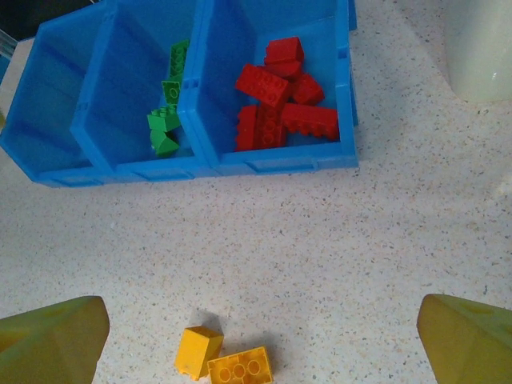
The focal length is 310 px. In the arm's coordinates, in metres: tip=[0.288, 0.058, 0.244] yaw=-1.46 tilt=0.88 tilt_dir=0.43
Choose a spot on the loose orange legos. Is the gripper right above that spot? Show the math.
Loose orange legos: pixel (224, 360)
Going straight down, the gripper lands at: (350, 312)
Gap right in the image ≈ -0.125 m
Gap up in the image ≈ -0.043 m
Image right, in the arm's axes = (cos(yaw), sin(yaw)) = (cos(-1.46), sin(-1.46)) = (0.111, -0.994)
Image up, in the arm's axes = (-sin(yaw), cos(yaw)) = (0.994, 0.111)
Move = gap right × image right + gap up × image up = -0.125 × (0.111, -0.994) + (-0.043) × (0.994, 0.111) = (-0.057, 0.119) m
Goal = tip + move = (0.288, 0.058) + (-0.057, 0.119) = (0.231, 0.177) m
Distance to move = √((-0.057)² + 0.119²) = 0.132 m
Lined up (within 0.02 m)? 0.132 ≥ 0.02, so no
